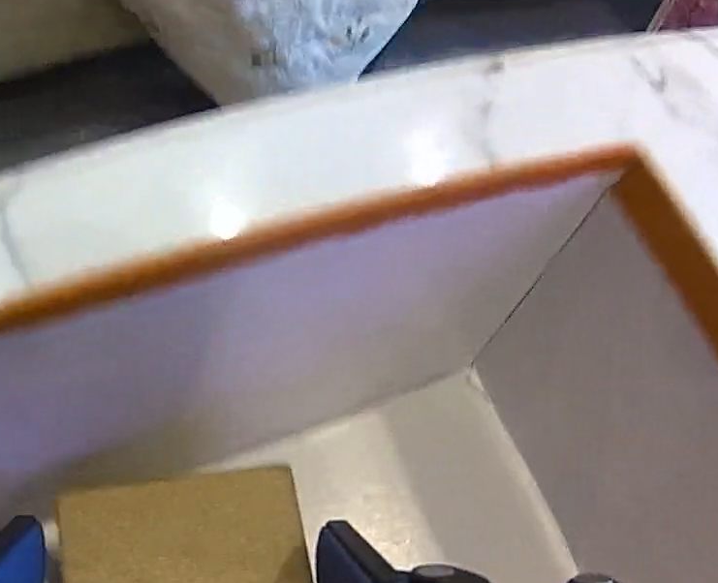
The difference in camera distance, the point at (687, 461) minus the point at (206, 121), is -13 centimetres.
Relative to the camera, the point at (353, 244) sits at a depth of 15 centimetres.
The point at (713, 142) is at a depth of 42 centimetres.
